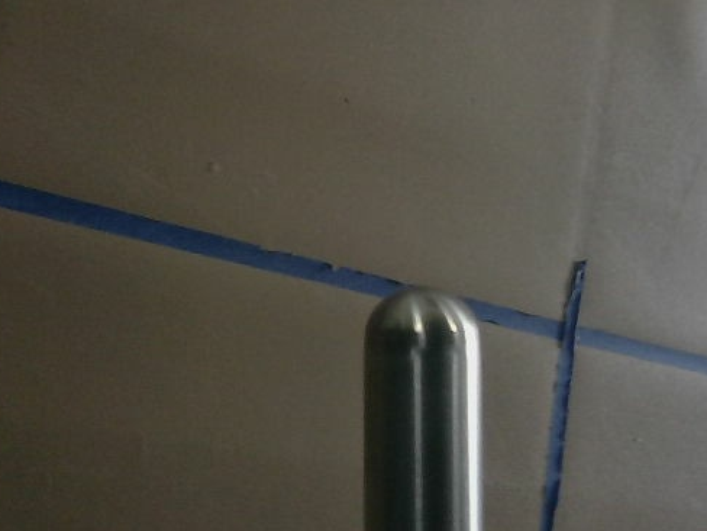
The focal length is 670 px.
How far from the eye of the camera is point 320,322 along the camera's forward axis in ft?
1.010

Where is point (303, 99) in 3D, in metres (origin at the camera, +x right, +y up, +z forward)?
(-0.023, 0.077, 0.310)

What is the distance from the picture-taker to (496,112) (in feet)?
1.158

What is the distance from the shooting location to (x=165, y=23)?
287 millimetres

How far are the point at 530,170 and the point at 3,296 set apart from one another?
25.7 cm

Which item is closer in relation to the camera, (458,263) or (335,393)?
(335,393)

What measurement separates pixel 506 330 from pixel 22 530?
23.2 centimetres

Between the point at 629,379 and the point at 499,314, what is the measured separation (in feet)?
0.320

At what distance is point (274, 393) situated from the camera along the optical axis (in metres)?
0.297

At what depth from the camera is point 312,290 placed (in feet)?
1.009

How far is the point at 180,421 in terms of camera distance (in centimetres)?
28.1

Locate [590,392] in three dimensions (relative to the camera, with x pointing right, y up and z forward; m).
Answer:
(0.130, -0.070, 0.369)

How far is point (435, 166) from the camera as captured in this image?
0.336 metres

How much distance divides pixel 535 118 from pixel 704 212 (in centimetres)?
13.5

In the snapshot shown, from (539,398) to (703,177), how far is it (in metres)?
0.180

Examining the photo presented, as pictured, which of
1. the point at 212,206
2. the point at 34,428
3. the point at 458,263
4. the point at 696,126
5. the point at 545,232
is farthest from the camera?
the point at 696,126

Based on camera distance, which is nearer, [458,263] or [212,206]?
[212,206]

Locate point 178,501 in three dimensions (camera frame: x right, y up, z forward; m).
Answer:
(-0.071, -0.096, 0.279)

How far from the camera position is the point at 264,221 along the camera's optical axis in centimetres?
30.0

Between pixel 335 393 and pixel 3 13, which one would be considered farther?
pixel 335 393

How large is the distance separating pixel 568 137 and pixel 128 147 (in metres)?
0.233

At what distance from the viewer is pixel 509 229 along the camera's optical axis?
0.352 meters

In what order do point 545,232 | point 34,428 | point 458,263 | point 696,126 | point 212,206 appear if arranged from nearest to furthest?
point 34,428 < point 212,206 < point 458,263 < point 545,232 < point 696,126
